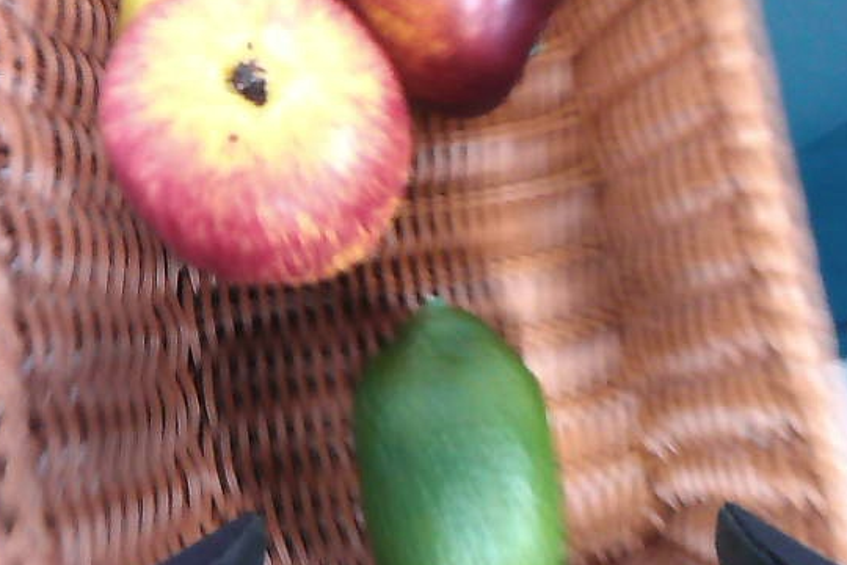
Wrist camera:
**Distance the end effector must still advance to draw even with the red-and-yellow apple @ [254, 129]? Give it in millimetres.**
53 mm

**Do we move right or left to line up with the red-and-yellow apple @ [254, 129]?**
left

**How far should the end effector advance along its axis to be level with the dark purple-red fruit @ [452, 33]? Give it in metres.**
0.090 m

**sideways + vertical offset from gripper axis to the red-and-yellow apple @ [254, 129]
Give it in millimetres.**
51 mm left and 63 mm up

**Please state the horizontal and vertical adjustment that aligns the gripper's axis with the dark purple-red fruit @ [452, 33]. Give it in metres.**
0.011 m left and 0.084 m up

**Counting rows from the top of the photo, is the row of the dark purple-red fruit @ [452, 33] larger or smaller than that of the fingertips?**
smaller

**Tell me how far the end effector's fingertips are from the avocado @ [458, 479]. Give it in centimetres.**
4.0 cm

